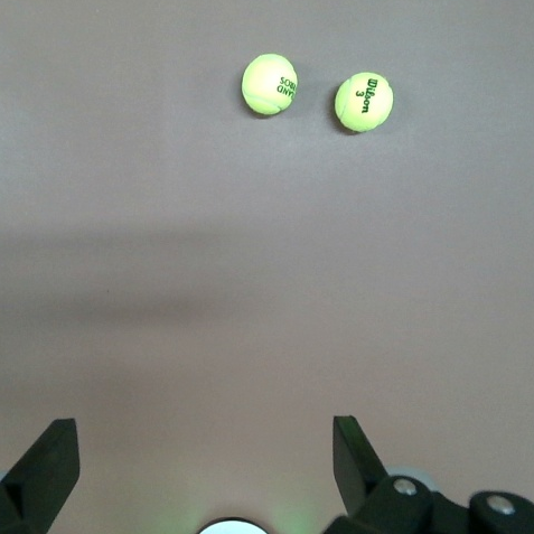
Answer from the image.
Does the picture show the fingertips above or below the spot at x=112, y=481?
above
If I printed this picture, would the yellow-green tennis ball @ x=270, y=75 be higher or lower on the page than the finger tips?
higher
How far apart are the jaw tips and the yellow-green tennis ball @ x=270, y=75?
44.8 cm
